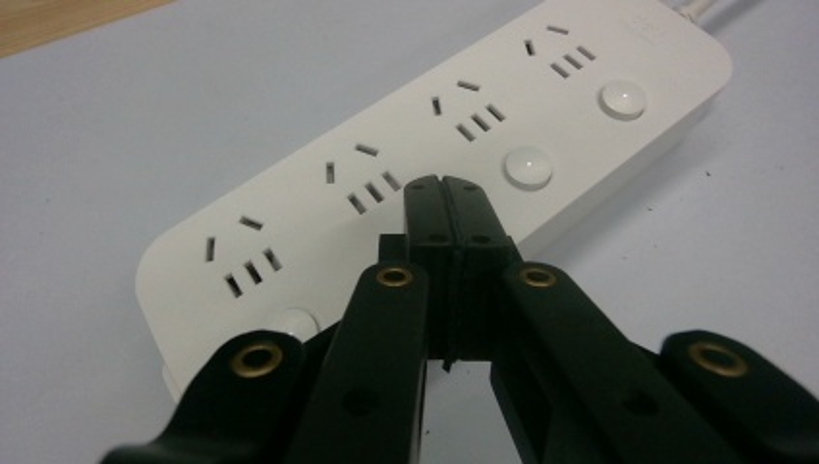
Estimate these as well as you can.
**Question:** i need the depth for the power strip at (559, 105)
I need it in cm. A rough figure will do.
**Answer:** 14 centimeters

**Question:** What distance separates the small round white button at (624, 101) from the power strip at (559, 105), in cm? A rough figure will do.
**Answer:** 2 centimeters

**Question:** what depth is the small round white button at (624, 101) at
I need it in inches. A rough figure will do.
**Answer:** 5 inches

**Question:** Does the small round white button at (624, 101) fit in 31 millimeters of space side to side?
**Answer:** yes

